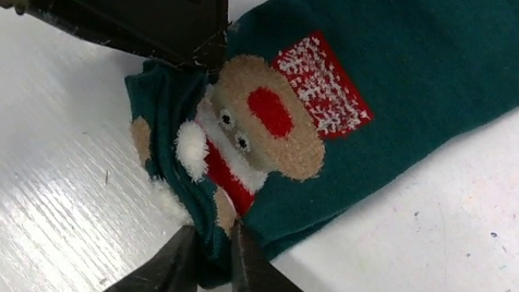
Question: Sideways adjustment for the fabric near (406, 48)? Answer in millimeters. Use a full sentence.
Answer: Lining my fingers up with the fabric takes a sideways move of 74 mm right.

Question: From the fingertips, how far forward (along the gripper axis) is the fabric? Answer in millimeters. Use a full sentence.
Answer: Moving straight along its axis, the tool tip reaches the level of the fabric after 65 mm.

